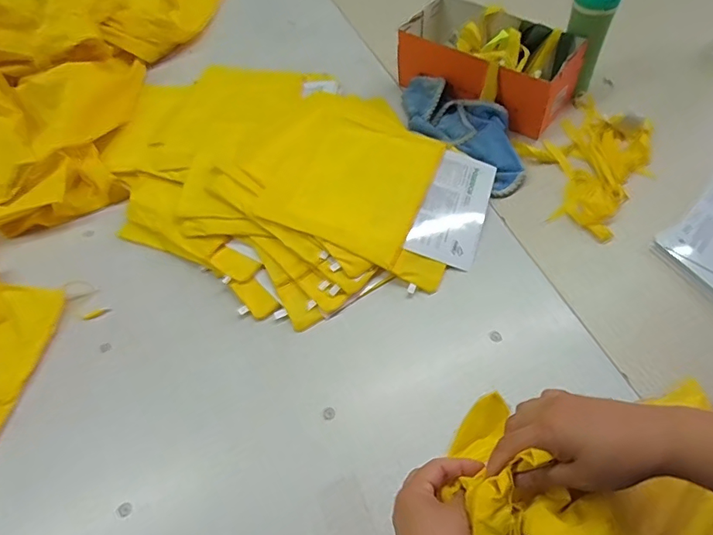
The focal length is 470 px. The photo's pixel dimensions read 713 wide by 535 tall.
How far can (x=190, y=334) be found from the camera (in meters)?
0.676

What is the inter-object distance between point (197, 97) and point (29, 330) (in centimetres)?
51.4

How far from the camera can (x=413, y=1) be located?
220.6 centimetres

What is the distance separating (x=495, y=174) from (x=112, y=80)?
78.4 cm

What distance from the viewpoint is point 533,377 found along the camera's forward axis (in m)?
0.587

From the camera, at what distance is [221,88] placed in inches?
37.92

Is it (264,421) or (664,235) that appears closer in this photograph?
(264,421)

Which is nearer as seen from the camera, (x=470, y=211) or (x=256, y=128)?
(x=470, y=211)

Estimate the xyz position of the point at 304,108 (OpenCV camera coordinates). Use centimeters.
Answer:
(-9.2, -28.7, 86.4)

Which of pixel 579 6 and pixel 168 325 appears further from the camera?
pixel 579 6

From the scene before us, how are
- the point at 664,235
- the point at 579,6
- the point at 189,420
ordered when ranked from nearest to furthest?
the point at 189,420
the point at 664,235
the point at 579,6

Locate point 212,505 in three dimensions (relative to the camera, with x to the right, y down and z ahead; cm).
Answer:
(-16.6, 27.7, 55.6)

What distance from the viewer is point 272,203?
2.392ft

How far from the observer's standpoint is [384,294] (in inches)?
26.37

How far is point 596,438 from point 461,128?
2.035 feet

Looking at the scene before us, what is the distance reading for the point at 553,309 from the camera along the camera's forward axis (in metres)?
0.635

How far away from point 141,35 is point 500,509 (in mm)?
1098

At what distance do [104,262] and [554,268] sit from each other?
2.235ft

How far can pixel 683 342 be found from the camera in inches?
23.58

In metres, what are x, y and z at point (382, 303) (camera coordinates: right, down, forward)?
(0.038, 0.051, 0.657)

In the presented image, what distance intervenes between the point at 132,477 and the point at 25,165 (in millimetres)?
536

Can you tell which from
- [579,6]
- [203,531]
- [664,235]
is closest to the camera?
[203,531]

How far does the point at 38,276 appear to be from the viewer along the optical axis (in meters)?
0.759
